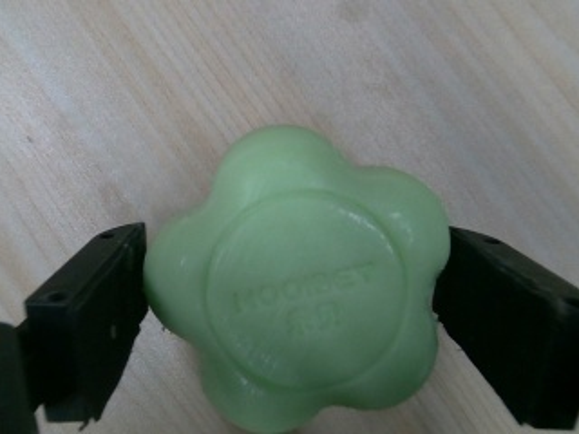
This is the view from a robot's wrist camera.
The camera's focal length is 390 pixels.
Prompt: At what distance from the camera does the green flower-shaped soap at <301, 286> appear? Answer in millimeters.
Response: 74 millimeters

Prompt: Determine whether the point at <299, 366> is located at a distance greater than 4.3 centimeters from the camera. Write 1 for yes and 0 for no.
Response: 1

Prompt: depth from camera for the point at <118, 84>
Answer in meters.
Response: 0.102 meters

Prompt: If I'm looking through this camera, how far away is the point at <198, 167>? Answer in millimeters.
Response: 106 millimeters

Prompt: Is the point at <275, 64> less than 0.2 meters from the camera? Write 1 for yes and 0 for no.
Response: 1

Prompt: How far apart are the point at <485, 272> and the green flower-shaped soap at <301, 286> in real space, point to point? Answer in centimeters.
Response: 3.5 centimeters

